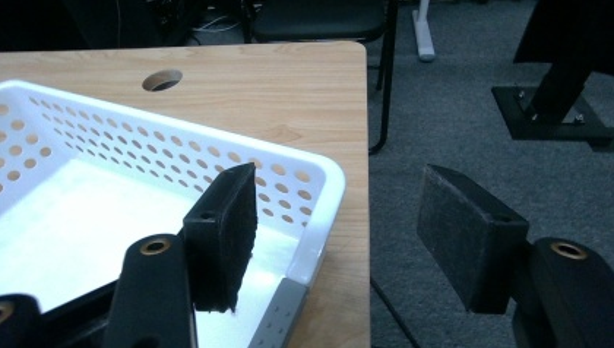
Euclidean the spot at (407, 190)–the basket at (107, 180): 0.96 m.
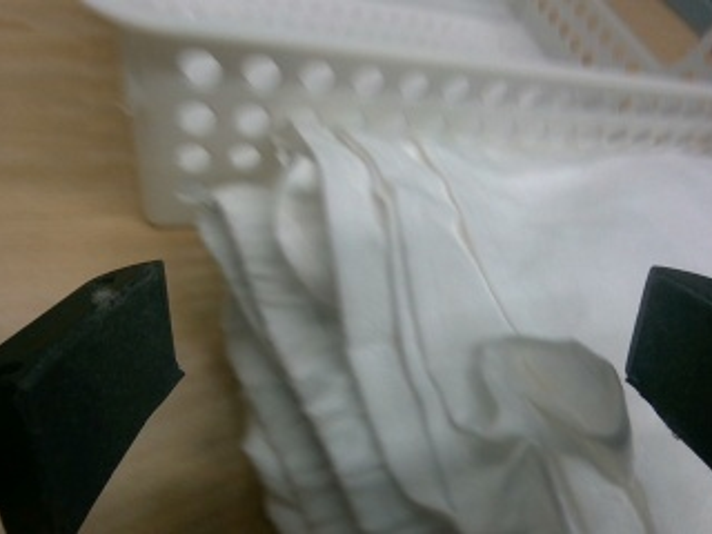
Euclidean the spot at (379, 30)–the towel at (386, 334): 0.23 m.
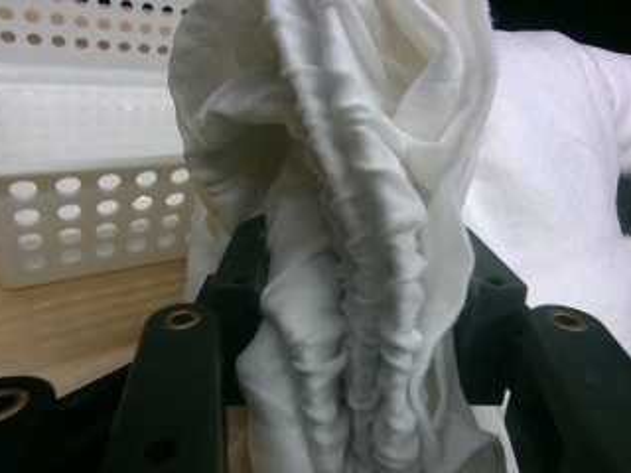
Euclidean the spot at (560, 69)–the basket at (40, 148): 0.28 m.
